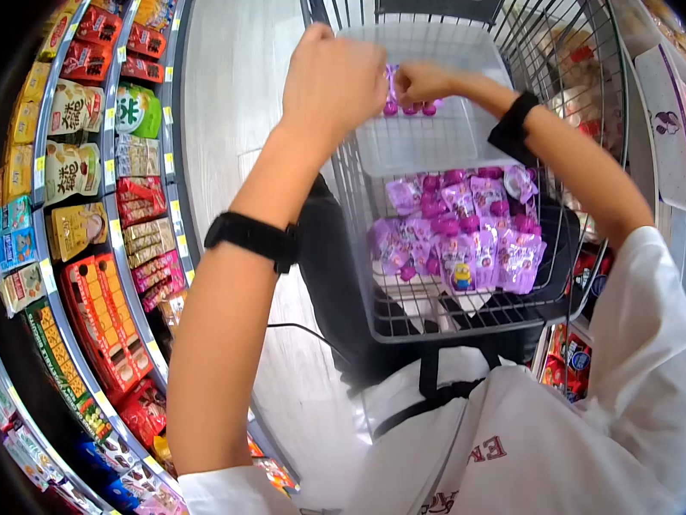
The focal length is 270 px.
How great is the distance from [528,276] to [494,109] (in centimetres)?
26.8

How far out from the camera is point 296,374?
1252 mm

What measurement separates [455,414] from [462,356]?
5.50 inches

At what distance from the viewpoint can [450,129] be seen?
509 mm

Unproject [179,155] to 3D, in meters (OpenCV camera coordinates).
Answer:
(-0.735, -0.455, 0.951)

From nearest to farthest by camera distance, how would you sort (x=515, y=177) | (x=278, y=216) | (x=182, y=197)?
(x=278, y=216)
(x=515, y=177)
(x=182, y=197)

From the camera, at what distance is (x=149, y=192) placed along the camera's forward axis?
76.9 centimetres

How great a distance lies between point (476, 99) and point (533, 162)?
10.7 centimetres

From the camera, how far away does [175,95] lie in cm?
85.1

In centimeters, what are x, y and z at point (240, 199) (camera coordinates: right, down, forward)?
(-7.3, -4.1, 17.5)

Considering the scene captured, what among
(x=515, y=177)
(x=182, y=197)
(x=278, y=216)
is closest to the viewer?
(x=278, y=216)

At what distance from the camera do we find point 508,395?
218 millimetres

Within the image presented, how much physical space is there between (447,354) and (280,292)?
2.627ft

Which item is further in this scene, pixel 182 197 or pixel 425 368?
pixel 182 197

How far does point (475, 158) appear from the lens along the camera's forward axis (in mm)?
507

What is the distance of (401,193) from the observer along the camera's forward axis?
51.0 cm

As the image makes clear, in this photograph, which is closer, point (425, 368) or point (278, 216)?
point (278, 216)

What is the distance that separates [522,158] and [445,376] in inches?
14.12

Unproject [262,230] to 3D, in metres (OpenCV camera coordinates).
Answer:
(-0.050, -0.017, 0.158)

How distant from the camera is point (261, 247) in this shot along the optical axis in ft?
0.522

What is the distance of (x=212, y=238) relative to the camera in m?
0.156

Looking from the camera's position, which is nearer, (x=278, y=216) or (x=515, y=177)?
(x=278, y=216)

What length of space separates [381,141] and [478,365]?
0.487m
